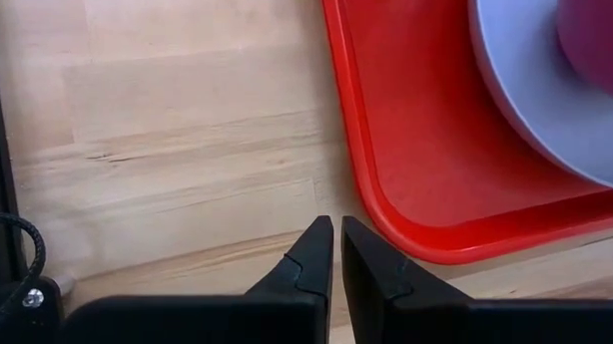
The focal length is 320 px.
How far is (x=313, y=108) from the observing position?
217 mm

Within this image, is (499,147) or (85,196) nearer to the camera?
(85,196)

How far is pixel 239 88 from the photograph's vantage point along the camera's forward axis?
210 mm

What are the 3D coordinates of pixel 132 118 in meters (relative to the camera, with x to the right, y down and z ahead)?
(-0.107, -0.033, 0.200)

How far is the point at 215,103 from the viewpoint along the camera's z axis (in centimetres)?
20.8

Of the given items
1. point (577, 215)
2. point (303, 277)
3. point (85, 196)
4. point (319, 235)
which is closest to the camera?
point (303, 277)

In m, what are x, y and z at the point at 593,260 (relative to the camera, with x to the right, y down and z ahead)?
(0.223, 0.069, 0.244)

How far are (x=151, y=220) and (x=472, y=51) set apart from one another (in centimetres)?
24.9

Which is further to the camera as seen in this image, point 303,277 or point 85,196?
point 85,196

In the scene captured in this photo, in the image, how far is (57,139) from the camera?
193 millimetres

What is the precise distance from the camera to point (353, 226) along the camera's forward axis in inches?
3.86

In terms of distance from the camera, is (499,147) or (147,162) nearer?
(147,162)

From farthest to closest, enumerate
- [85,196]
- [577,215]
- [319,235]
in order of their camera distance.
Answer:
1. [577,215]
2. [85,196]
3. [319,235]

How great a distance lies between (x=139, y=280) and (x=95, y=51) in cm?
14.3

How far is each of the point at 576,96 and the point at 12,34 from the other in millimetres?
380

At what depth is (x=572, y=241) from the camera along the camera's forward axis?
242 millimetres

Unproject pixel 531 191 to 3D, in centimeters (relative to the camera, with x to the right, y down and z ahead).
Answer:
(16.7, 1.5, 23.5)

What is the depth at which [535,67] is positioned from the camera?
9.26 inches

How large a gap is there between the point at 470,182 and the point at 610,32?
11.2 cm

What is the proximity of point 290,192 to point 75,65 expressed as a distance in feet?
0.498

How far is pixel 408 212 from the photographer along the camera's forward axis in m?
0.220

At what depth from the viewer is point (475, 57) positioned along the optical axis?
0.213 metres

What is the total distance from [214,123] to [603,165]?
0.900 ft
